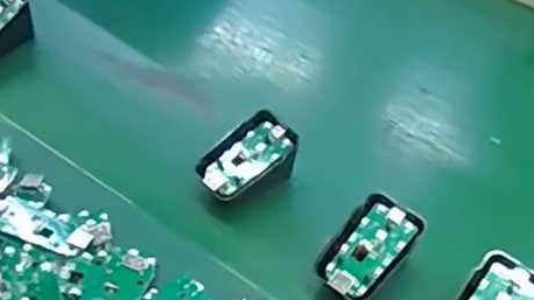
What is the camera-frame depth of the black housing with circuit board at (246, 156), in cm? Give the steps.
Edge pixels: (210, 195), (292, 129)
Actual size parallel to the image plane ≈ 7.3 cm
Size in the image = sqrt((292 - 210)^2 + (195 - 129)^2) = 105 px
Focal length ≈ 710 px
Depth = focal length * actual size / size in the image = 710 * 7.3 / 105 = 49.4 cm
